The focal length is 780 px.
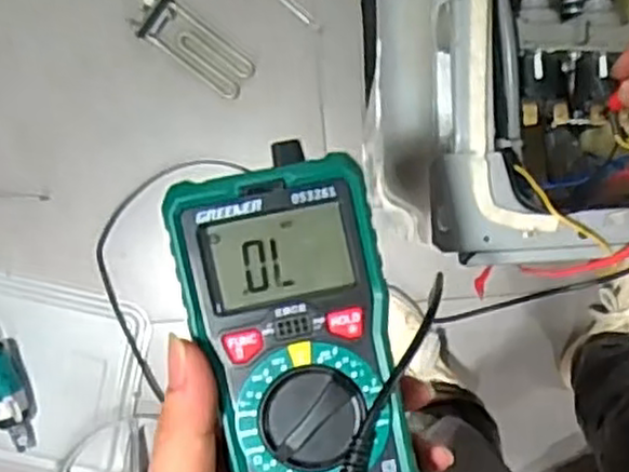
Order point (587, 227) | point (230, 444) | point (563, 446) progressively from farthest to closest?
point (563, 446)
point (587, 227)
point (230, 444)

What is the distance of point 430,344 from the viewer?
109.7cm

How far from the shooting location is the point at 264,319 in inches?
10.14

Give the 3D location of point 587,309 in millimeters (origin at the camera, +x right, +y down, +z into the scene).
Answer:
(413, 110, 1141)

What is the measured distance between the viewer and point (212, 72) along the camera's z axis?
46.07 inches

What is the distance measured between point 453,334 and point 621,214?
2.782 ft

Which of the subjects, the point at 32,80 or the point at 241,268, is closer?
the point at 241,268

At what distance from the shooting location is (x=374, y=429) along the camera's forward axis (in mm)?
254

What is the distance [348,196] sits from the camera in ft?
0.851

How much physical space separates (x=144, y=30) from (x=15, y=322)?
0.467m

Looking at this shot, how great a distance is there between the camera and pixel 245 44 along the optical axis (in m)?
1.171

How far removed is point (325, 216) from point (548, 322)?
0.978 m

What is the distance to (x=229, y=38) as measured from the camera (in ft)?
3.834

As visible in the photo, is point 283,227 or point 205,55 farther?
point 205,55

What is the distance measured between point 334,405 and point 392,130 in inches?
10.20

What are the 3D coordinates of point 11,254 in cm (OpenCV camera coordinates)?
(-43.7, 3.1, 120.7)

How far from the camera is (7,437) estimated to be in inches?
45.92

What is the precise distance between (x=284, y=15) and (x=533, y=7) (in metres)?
0.815

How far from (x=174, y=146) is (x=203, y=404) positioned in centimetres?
95.8

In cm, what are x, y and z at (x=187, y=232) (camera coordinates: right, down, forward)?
(-4.0, 0.0, 25.9)

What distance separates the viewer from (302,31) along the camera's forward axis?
117.2cm

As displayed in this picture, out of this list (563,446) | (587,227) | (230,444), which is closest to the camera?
(230,444)

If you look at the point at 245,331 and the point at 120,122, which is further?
the point at 120,122
